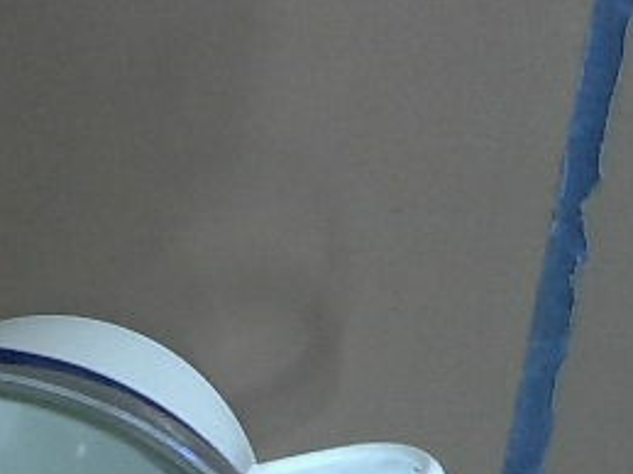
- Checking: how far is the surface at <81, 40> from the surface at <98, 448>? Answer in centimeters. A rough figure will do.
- About 11 cm.
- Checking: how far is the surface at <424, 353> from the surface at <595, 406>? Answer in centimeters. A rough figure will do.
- About 4 cm.
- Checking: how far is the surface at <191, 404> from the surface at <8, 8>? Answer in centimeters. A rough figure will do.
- About 10 cm.
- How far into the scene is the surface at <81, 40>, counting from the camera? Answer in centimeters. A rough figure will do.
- About 26 cm.
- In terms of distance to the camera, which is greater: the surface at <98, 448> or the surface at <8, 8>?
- The surface at <8, 8>.
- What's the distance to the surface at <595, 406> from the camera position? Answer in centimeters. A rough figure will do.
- About 27 cm.
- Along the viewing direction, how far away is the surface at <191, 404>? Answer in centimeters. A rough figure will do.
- About 25 cm.
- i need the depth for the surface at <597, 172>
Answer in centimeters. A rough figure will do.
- About 27 cm.
